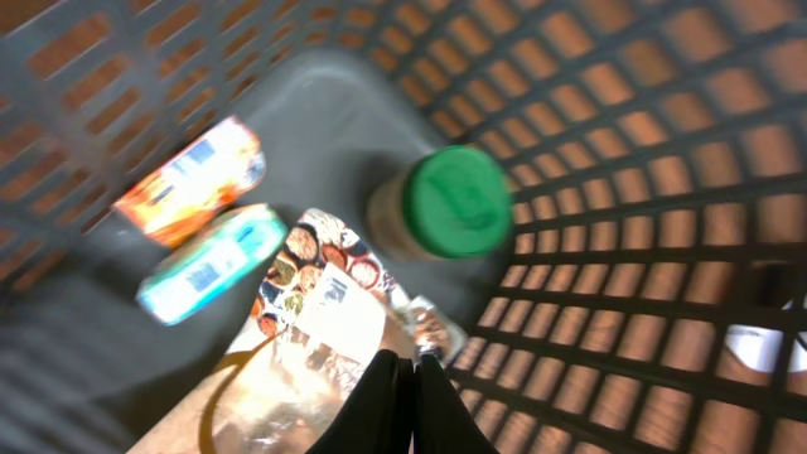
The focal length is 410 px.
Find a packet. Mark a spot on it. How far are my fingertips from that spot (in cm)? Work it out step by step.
Where the fingertips would meet: at (400, 373), depth ~ 9.5 cm
Packet: at (169, 206), depth ~ 20.4 cm
Forward = object depth - fingertip depth = 20.4 - 9.5 = 10.9 cm
Right of the fingertips ~ -11.7 cm
Down from the fingertips ~ -4.5 cm
Total distance = sqrt(forward**2 + right**2 + down**2) = sqrt(10.9**2 + (-11.7)**2 + (-4.5)**2) = 16.6 cm
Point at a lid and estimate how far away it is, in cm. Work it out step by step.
Pixel: (458, 216)
Opposite edges: (452, 146), (460, 256)
Span in the image = sqrt((460 - 452)**2 + (256 - 146)**2) = 110 px
Physical span ~ 6.4 cm
Distance from the camera = focal length * physical span / span in the image = 410 * 6.4 / 110 = 23.9 cm
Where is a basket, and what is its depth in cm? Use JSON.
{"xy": [628, 100], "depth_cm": 22.0}
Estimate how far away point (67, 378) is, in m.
0.22
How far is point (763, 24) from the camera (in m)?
0.17
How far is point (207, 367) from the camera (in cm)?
24.8
